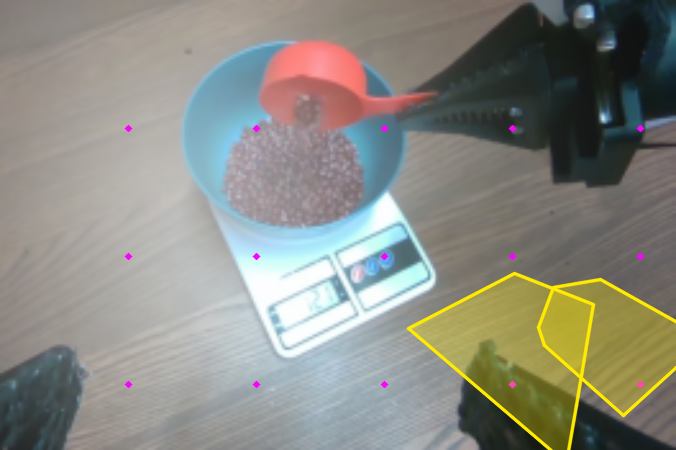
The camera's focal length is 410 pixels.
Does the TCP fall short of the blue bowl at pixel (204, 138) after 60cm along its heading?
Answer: No.
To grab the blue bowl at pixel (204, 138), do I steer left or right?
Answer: left
